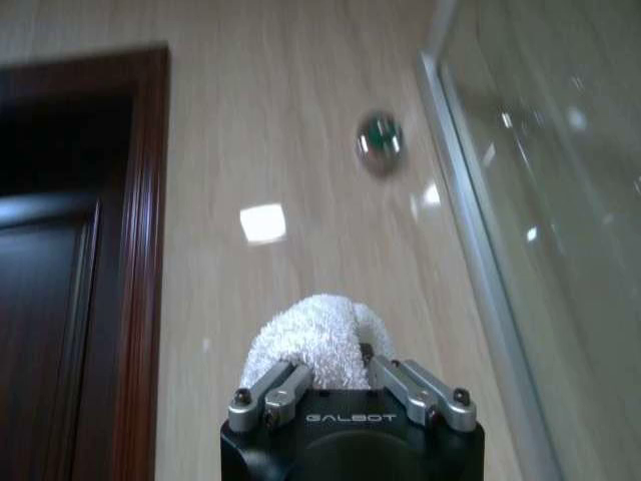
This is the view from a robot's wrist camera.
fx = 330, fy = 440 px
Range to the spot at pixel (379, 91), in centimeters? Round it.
~68 centimeters

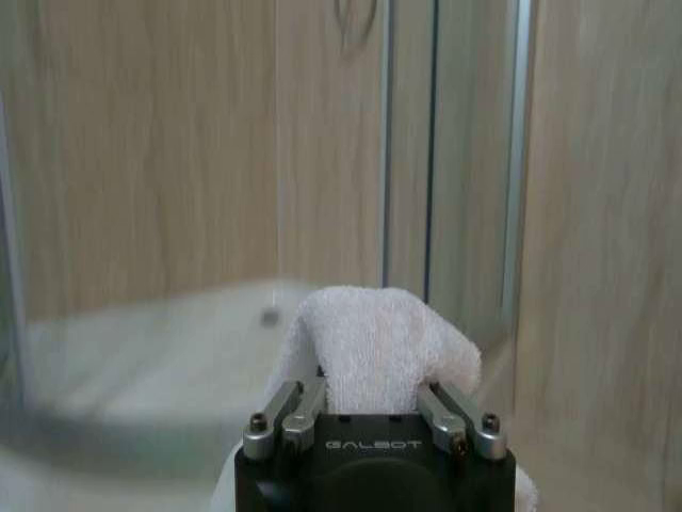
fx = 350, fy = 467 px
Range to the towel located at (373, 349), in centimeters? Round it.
~19 centimeters

